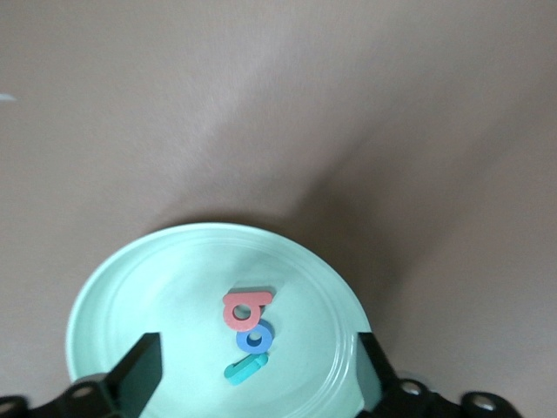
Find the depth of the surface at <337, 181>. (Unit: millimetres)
213 millimetres

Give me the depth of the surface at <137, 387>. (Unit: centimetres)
12.6 centimetres

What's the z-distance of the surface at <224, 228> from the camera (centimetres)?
18.9 centimetres

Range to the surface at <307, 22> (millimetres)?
191 millimetres

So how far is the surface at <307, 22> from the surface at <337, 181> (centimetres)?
9.4 centimetres

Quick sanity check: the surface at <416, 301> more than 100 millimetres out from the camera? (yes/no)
yes

